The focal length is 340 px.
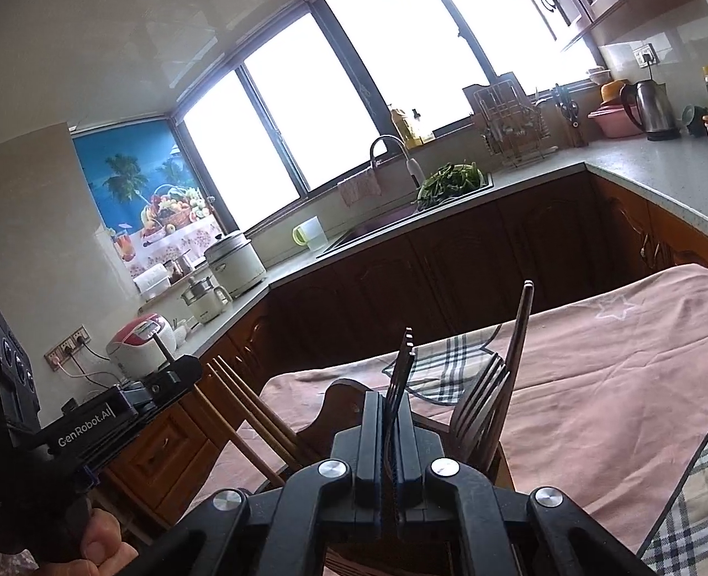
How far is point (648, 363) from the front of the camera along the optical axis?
0.795ft

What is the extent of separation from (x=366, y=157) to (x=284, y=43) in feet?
3.229

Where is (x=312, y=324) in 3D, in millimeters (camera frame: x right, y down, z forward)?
(-198, 169, 1598)

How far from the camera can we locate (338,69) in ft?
5.674

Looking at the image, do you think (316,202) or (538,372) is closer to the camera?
(538,372)

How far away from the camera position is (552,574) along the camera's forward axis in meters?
0.039

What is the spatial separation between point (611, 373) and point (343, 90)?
6.565ft

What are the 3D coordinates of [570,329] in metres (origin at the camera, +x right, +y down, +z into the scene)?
(0.270, 0.049, 0.363)

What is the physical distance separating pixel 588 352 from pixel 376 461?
0.345 meters

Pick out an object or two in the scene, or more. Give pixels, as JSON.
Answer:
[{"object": "metal fork", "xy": [403, 362]}]

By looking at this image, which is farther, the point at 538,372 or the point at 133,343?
the point at 133,343

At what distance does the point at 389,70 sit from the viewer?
64.82 inches

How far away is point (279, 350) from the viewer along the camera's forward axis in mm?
1511

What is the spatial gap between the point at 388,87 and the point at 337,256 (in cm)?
108.8

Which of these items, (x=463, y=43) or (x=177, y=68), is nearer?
(x=463, y=43)

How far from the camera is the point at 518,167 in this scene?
1242mm

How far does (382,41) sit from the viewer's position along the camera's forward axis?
1575 millimetres

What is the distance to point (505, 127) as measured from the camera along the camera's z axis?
49.08 inches
